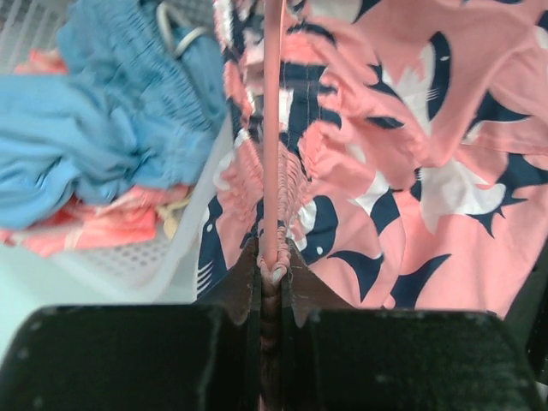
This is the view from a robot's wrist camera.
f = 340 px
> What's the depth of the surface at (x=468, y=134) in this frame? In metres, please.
0.265
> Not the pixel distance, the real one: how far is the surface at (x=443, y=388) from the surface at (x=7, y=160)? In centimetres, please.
31.6
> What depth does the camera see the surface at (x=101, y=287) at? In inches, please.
10.7
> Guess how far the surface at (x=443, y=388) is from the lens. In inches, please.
1.2
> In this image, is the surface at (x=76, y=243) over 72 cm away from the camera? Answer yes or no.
no
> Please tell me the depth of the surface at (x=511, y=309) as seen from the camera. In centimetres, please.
28.7
